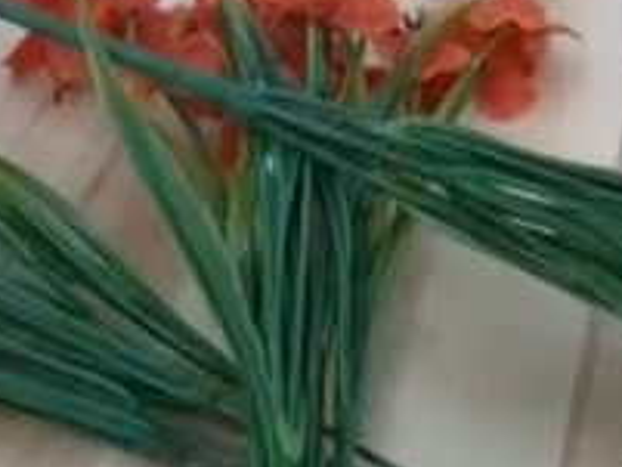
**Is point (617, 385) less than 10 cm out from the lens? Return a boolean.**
False

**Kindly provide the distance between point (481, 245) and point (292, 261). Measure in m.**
Around 0.040 m

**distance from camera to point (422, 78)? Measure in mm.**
Around 256 mm

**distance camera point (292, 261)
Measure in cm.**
Around 20.4 cm

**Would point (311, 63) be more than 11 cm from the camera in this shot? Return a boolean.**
True

